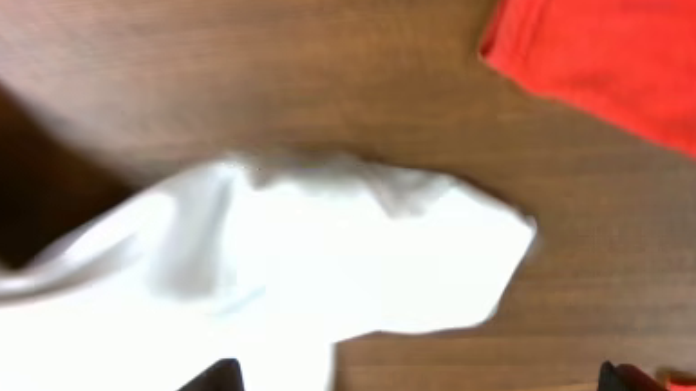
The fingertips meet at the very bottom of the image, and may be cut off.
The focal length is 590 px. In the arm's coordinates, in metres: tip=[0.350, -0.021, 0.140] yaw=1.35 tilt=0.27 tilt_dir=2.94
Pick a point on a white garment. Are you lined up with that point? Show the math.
White garment: pixel (264, 259)
Going straight down, the gripper lands at: (437, 205)
Gap right in the picture ≈ -0.071 m
Gap up in the picture ≈ -0.023 m
Picture right, in the arm's axes = (cos(yaw), sin(yaw)) = (cos(1.35), sin(1.35)) = (0.219, 0.976)
Picture up, in the arm's axes = (-sin(yaw), cos(yaw)) = (-0.976, 0.219)
Move = gap right * picture right + gap up * picture up = -0.071 * (0.219, 0.976) + (-0.023) * (-0.976, 0.219) = (0.007, -0.074) m
Goal = tip + move = (0.350, -0.021) + (0.007, -0.074) = (0.357, -0.095) m
Distance to move = sqrt(0.007^2 + (-0.074)^2) = 0.074 m
Lined up (within 0.02 m)? 0.074 >= 0.02, so no
